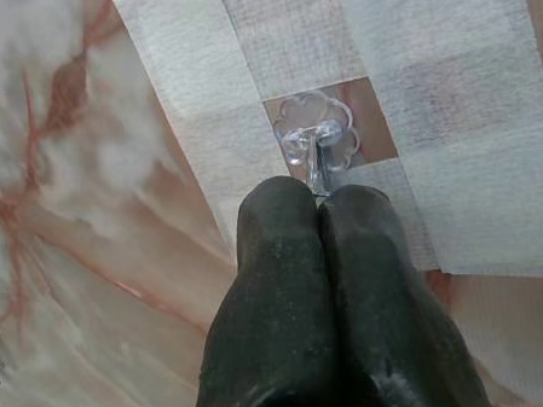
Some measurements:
### Need to know the nearer one: the point at (104,330) or the point at (272,149).
the point at (272,149)

### Guess how far the point at (75,145) is from the lens. I need it in centimeters.
17.2 cm

### Would you say the point at (421,269) is behind the point at (364,48), depth-wise, from the camera's view? Reply YES or NO.
YES

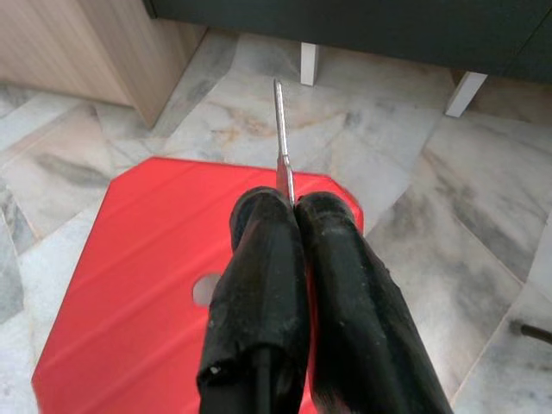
### Need to know the nearer one: the point at (119,268) or the point at (56,188).
the point at (119,268)

### Guess how far the point at (164,134) is from the lens. I need it in centimeters.
91.8 cm

### Would you say the point at (447,341) is behind the point at (197,90), depth-wise, from the camera's view? Reply YES or NO.
NO

